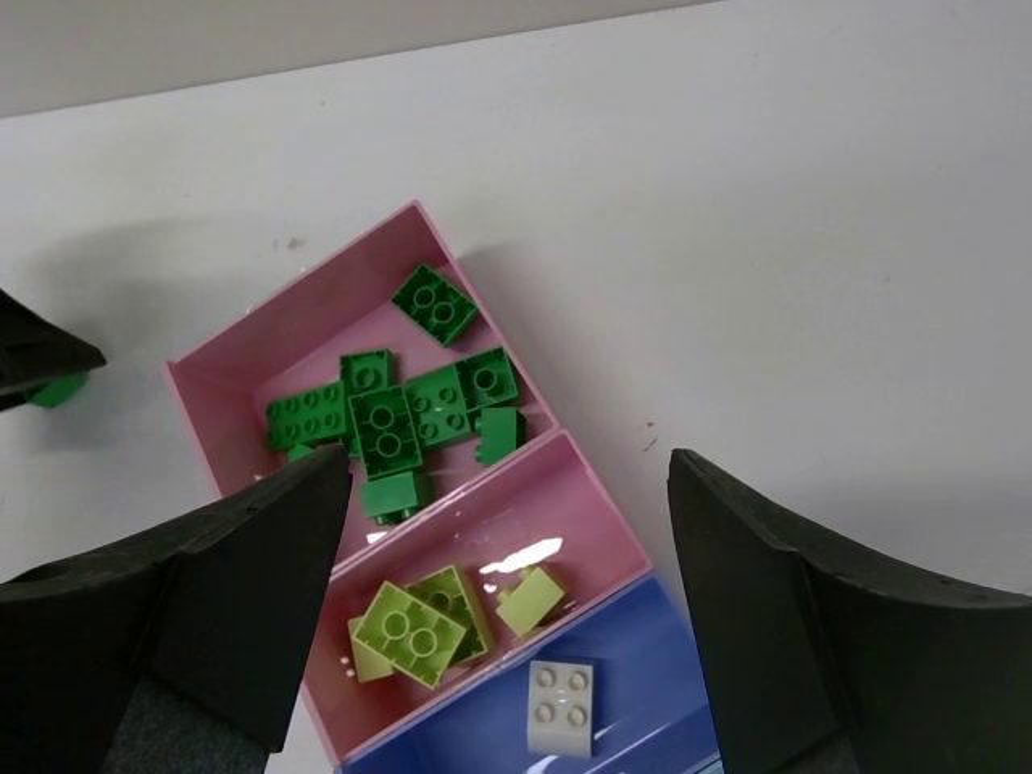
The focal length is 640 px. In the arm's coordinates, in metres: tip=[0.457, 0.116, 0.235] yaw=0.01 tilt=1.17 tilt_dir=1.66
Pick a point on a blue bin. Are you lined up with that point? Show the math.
Blue bin: at (653, 724)
Spot straight below the gripper: (599, 525)
Error right in the picture ≈ 0.024 m
Error up in the picture ≈ -0.099 m
Picture right, in the arm's axes = (cos(yaw), sin(yaw)) = (cos(0.01), sin(0.01)) = (1.000, 0.010)
Picture up, in the arm's axes = (-sin(yaw), cos(yaw)) = (-0.010, 1.000)
Move = error right × picture right + error up × picture up = 0.024 × (1.000, 0.010) + (-0.099) × (-0.010, 1.000) = (0.025, -0.099) m
New position = tip + move = (0.457, 0.116) + (0.025, -0.099) = (0.482, 0.017) m
Distance to move = √(0.025² + (-0.099)²) = 0.102 m
Lined up (within 0.02 m)? 0.102 ≥ 0.02, so no
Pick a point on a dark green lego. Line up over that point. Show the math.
Dark green lego: at (439, 307)
Spot straight below the gripper: (599, 525)
Error right in the picture ≈ -0.086 m
Error up in the picture ≈ 0.122 m
Picture right, in the arm's axes = (cos(yaw), sin(yaw)) = (cos(0.01), sin(0.01)) = (1.000, 0.010)
Picture up, in the arm's axes = (-sin(yaw), cos(yaw)) = (-0.010, 1.000)
Move = error right × picture right + error up × picture up = -0.086 × (1.000, 0.010) + 0.122 × (-0.010, 1.000) = (-0.087, 0.121) m
New position = tip + move = (0.457, 0.116) + (-0.087, 0.121) = (0.370, 0.237) m
Distance to move = √((-0.087)² + 0.121²) = 0.149 m
Lined up already (within 0.02 m)? 0.149 ≥ 0.02, so no
